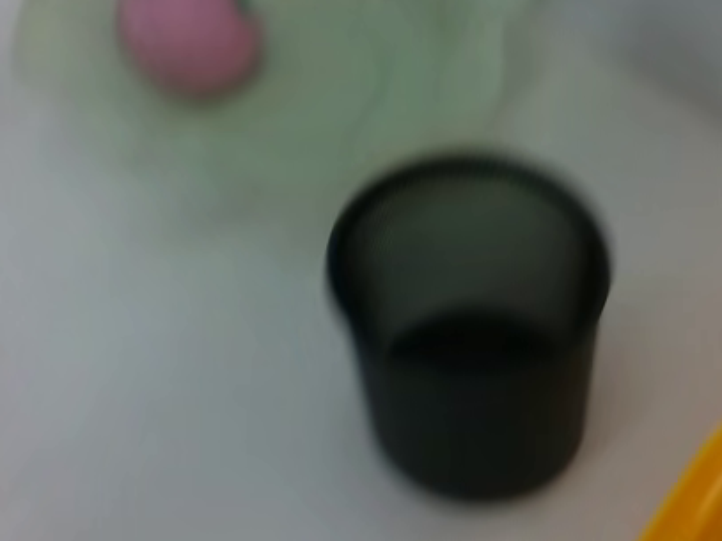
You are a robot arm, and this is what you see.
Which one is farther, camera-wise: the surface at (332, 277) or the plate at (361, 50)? The plate at (361, 50)
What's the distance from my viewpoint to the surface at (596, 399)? 15.4 inches
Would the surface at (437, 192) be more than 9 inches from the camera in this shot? Yes
